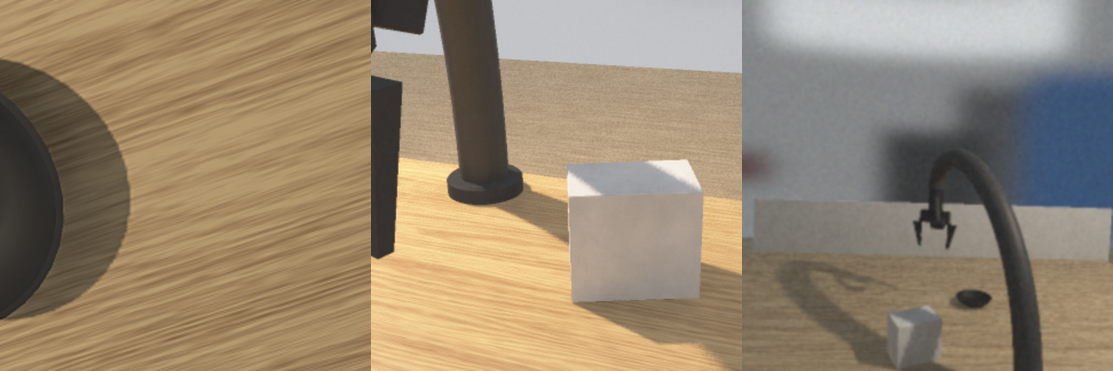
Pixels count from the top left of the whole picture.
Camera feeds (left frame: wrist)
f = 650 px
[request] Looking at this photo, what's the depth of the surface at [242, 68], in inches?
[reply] The camera is 10.3 in from the surface at [242, 68].
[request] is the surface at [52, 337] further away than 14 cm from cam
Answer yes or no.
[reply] yes
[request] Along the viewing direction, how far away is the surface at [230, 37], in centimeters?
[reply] It's about 25.7 cm away.
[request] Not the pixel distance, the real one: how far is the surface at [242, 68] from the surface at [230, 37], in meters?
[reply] Roughly 0.013 m.
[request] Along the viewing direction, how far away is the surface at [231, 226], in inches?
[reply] The depth is 11.2 in.
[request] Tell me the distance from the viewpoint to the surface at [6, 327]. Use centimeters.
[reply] Maybe 29.9 cm.
